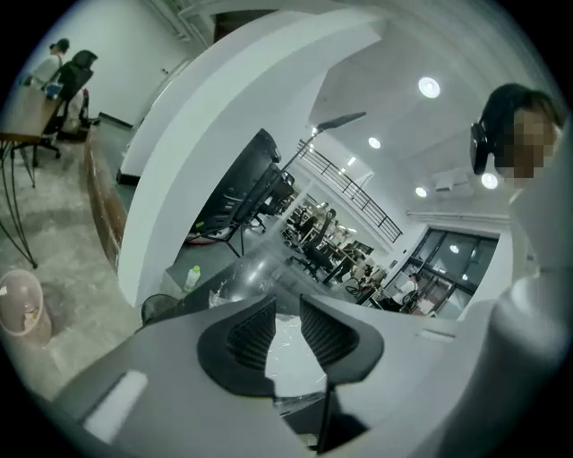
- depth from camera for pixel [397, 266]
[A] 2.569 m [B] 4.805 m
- [B]
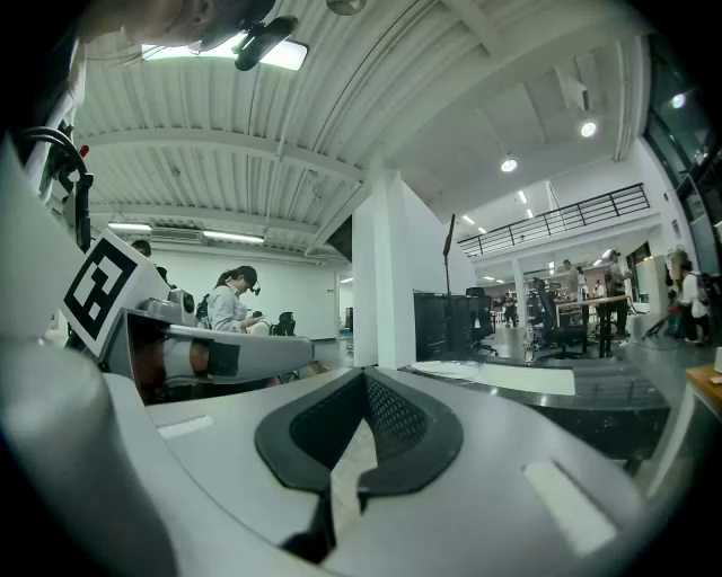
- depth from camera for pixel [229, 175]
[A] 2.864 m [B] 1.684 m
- [B]
